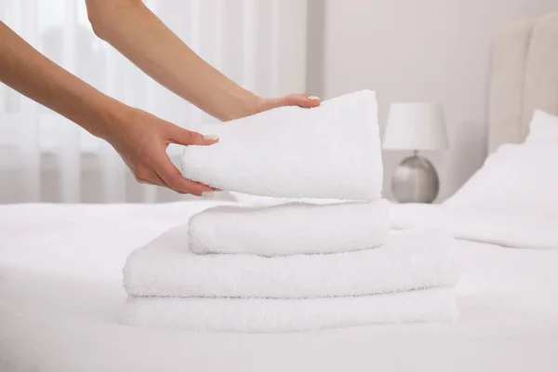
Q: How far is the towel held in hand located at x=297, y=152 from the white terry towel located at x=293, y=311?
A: approx. 0.20m
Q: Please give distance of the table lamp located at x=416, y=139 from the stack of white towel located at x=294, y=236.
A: approx. 2.34m
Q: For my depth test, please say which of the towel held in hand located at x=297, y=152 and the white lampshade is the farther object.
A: the white lampshade
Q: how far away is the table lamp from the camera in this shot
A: approx. 3.57m
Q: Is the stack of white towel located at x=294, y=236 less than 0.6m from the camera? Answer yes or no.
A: no
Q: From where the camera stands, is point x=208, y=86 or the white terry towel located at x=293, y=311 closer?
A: the white terry towel located at x=293, y=311
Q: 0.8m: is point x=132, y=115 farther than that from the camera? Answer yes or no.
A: yes
